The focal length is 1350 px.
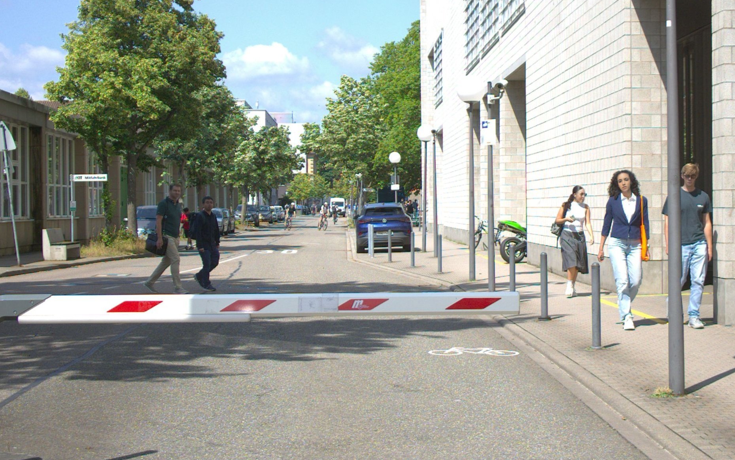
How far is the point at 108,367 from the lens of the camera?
1199 cm

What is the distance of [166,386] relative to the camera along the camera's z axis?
10971 mm

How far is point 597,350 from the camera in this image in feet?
44.0

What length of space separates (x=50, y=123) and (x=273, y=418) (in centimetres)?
3777

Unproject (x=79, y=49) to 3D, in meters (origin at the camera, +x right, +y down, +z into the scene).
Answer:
(-8.88, -5.53, 41.77)

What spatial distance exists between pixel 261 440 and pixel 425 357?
15.8 ft

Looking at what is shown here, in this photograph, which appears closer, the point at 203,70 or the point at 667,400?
the point at 667,400

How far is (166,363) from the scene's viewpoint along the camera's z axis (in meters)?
12.5

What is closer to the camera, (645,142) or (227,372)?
(227,372)

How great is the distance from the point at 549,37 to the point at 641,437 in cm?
2202

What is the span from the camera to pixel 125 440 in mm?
8525

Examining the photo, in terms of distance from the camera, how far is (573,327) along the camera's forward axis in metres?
15.8

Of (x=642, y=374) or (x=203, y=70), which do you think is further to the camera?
(x=203, y=70)

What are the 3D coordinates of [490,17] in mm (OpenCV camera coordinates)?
(4023, -6871, 44155)

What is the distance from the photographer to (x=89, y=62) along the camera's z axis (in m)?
40.4

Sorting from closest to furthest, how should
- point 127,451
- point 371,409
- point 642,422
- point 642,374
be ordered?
1. point 127,451
2. point 642,422
3. point 371,409
4. point 642,374

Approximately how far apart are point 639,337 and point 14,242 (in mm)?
30464

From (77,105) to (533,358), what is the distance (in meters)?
29.0

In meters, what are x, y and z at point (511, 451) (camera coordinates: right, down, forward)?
(0.89, 1.35, 8.34)

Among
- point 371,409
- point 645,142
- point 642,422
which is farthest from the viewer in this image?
point 645,142

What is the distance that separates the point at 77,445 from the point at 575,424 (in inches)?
133

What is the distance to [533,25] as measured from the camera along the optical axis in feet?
107

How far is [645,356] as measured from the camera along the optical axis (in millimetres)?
12729
